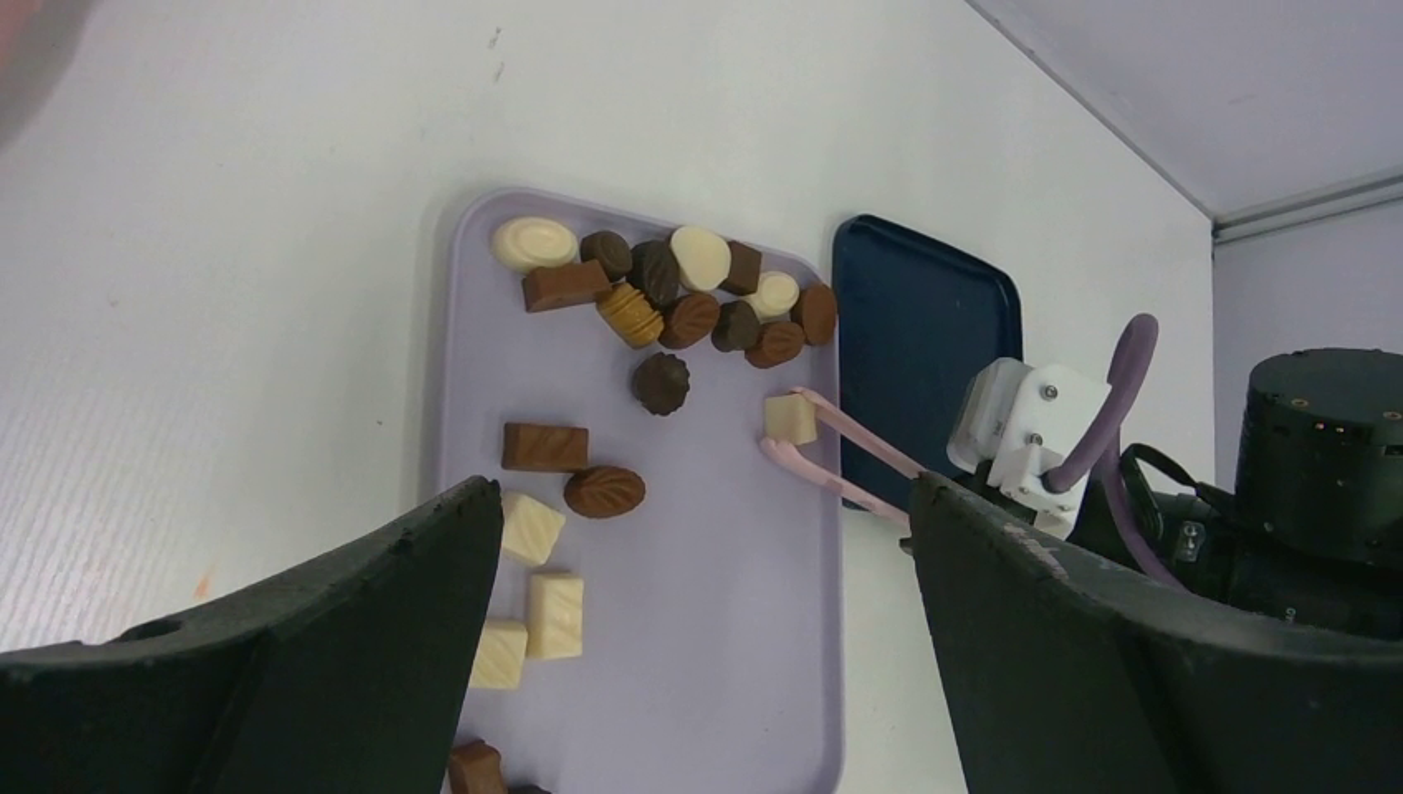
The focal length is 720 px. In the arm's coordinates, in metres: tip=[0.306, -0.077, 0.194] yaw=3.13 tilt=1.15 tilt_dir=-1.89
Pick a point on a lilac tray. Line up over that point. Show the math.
Lilac tray: pixel (694, 707)
Spot straight below the gripper: (465, 508)
Gap right in the picture ~ 0.115 m
Gap up in the picture ~ -0.096 m
Picture right, in the arm's axes = (cos(yaw), sin(yaw)) = (cos(3.13), sin(3.13)) = (-1.000, 0.012)
Picture up, in the arm's axes = (-sin(yaw), cos(yaw)) = (-0.012, -1.000)
Move = gap right * picture right + gap up * picture up = 0.115 * (-1.000, 0.012) + (-0.096) * (-0.012, -1.000) = (-0.114, 0.097) m
Target = tip + move = (0.306, -0.077) + (-0.114, 0.097) = (0.192, 0.020) m
Distance to move = sqrt((-0.114)**2 + 0.097**2) = 0.150 m
Already lined up (within 0.02 m)? 0.150 >= 0.02, so no
